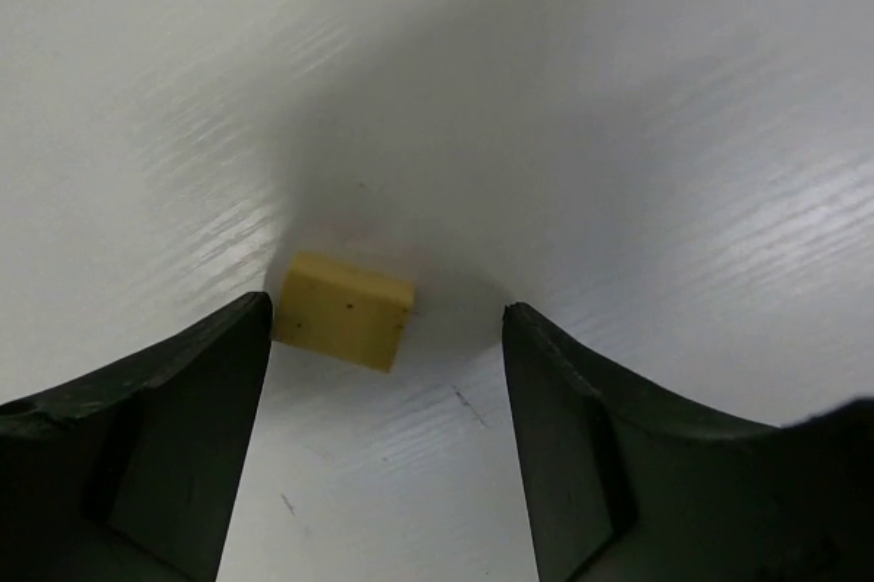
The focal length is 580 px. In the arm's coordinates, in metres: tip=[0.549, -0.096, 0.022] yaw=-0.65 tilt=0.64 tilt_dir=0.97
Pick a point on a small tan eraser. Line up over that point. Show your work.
Small tan eraser: at (343, 311)
Where the gripper would land: (383, 311)
Error right in the image ≈ -0.010 m
Error up in the image ≈ 0.003 m
Image right, in the arm's axes = (cos(yaw), sin(yaw)) = (cos(-0.65), sin(-0.65)) = (0.796, -0.605)
Image up, in the arm's axes = (-sin(yaw), cos(yaw)) = (0.605, 0.796)
Move = error right × image right + error up × image up = -0.010 × (0.796, -0.605) + 0.003 × (0.605, 0.796) = (-0.006, 0.008) m
Goal = tip + move = (0.549, -0.096) + (-0.006, 0.008) = (0.543, -0.088) m
Length of the move = √((-0.006)² + 0.008²) = 0.010 m
Lined up already (within 0.02 m)? 0.010 < 0.02, so yes
